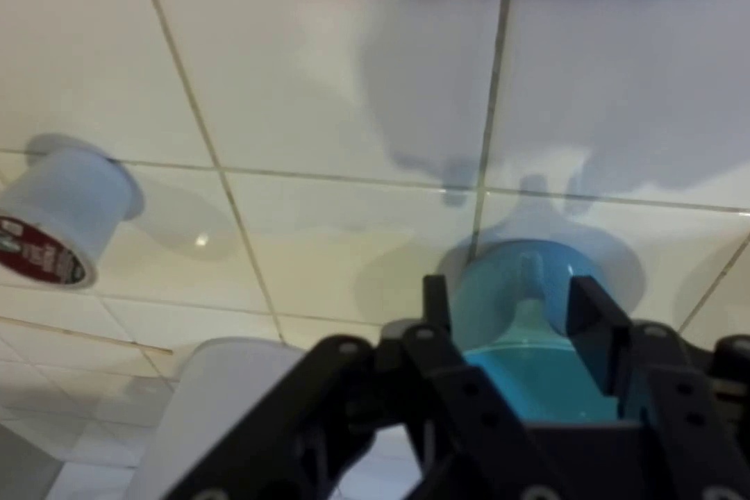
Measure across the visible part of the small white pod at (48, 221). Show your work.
Actual size ≈ 6.0 cm
Opposite edges: (14, 272), (97, 149)
Apparent size = √((97 - 14)² + (272 - 149)²) = 148 px
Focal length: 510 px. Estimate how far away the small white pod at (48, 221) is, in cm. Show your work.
Depth = focal length × actual size / apparent size = 510 × 6.0 / 148 = 20.7 cm
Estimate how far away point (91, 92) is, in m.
0.20
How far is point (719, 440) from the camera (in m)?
0.08
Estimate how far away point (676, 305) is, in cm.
24.8
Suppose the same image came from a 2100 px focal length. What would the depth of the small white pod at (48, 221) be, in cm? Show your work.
Depth = focal length × actual size / apparent size = 2100 × 6.0 / 148 = 85.1 cm
